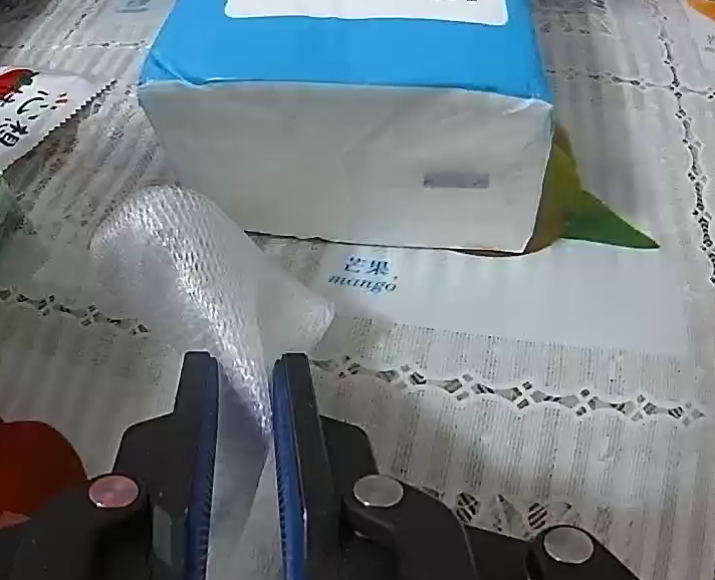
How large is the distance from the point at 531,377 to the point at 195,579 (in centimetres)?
9.3

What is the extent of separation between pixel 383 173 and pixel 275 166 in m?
0.025

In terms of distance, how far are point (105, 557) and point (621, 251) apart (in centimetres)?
14.2

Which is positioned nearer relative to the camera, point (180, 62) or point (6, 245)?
point (180, 62)

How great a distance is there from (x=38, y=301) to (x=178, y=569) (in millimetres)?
115

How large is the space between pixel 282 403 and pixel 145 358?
5.7 cm

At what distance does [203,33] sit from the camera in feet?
0.412

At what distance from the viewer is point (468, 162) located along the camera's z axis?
13.1 centimetres

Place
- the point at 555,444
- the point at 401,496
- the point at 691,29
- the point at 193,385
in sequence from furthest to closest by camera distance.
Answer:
the point at 691,29
the point at 555,444
the point at 193,385
the point at 401,496

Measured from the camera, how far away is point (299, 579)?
0.241 feet

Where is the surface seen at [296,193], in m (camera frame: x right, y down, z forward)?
(-0.014, -0.023, 0.146)

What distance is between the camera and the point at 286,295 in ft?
0.459

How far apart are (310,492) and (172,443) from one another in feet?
0.079

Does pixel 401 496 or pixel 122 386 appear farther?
pixel 122 386

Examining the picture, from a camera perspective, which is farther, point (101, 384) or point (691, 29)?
point (691, 29)

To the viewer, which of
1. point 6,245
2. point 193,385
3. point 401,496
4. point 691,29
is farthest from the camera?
point 691,29

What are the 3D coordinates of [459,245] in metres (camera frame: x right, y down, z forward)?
(0.026, -0.011, 0.159)

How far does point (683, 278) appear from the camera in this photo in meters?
0.152

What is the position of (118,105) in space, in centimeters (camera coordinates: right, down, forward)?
(-8.5, -6.6, 20.2)

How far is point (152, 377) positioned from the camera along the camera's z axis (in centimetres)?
14.5

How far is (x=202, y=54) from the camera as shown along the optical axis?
122mm

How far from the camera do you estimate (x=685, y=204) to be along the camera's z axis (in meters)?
0.165

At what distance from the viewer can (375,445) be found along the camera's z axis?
13.5 cm
